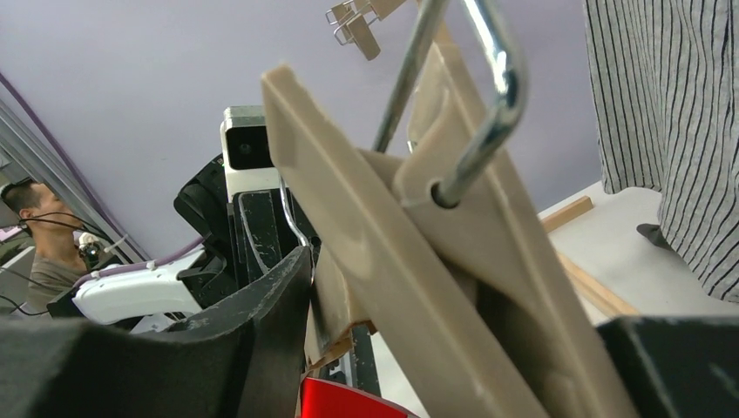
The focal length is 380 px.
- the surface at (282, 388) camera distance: 9.7cm
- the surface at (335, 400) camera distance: 26.6cm
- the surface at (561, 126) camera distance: 74.3cm
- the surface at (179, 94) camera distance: 65.1cm
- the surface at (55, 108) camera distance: 64.0cm
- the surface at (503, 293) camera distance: 6.0cm
